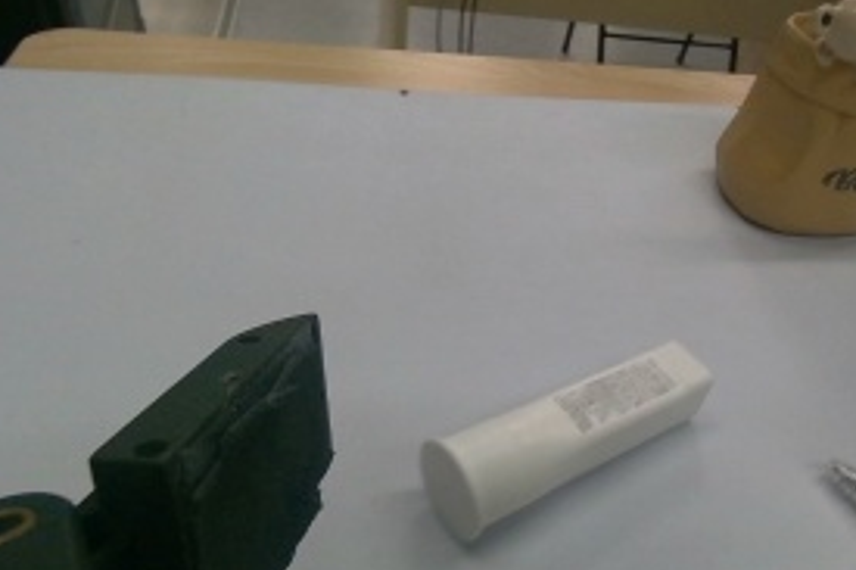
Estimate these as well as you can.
Question: Is the white tube more than 4 cm wide, edge to edge?
Answer: No

Question: ok so the white tube and the tan cup, which one is further away from the camera in this shot
Answer: tan cup

